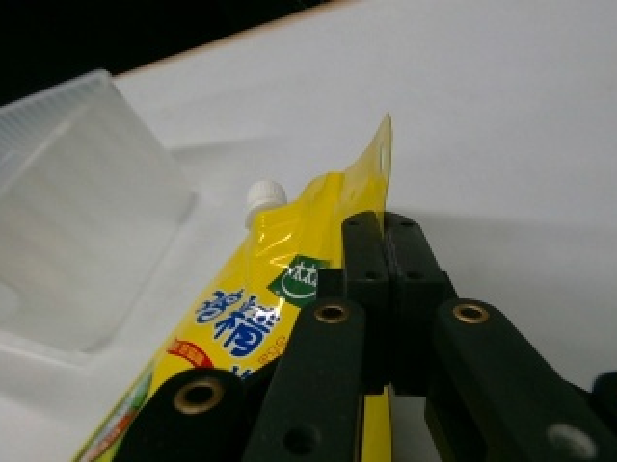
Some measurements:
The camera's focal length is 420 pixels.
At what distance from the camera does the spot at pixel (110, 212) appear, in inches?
From the lens, the spot at pixel (110, 212) is about 9.5 in away.
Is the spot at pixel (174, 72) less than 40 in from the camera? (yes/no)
Yes.
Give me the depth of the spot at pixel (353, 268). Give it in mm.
The range from the camera to the spot at pixel (353, 268) is 83 mm.
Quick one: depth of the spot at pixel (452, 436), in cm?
The estimated depth of the spot at pixel (452, 436) from the camera is 6.8 cm.
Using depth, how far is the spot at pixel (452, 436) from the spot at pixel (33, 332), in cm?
The direct distance between the spot at pixel (452, 436) and the spot at pixel (33, 332) works out to 22.3 cm.
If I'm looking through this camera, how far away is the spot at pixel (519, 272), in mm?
Along the camera's viewing axis, the spot at pixel (519, 272) is 152 mm out.
